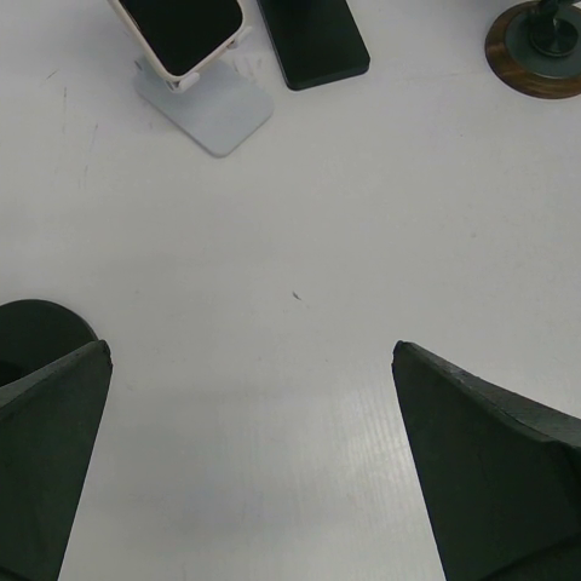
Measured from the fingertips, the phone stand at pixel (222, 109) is 28.3cm away.
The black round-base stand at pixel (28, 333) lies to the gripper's left.
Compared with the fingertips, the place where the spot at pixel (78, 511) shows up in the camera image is lower.
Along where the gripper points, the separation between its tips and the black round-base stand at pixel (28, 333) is 10.4cm.
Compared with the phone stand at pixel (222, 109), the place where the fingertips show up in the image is lower.
